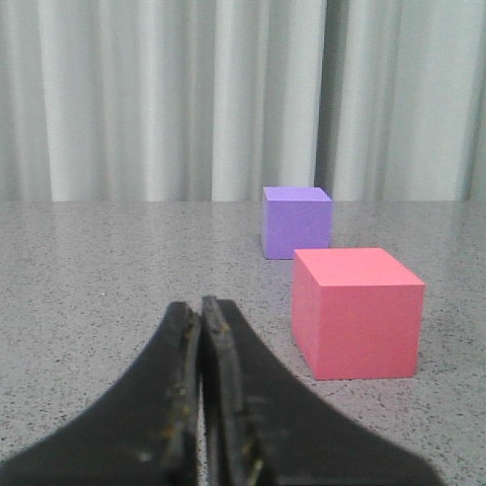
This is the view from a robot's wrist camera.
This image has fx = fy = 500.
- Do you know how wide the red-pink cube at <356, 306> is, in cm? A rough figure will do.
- The true width of the red-pink cube at <356, 306> is 8 centimeters.
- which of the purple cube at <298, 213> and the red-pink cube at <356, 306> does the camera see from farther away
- From the camera's viewpoint, the farther of the purple cube at <298, 213> and the red-pink cube at <356, 306> is the purple cube.
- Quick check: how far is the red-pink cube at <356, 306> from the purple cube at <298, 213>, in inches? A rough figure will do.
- The direct distance between the red-pink cube at <356, 306> and the purple cube at <298, 213> works out to 8 inches.
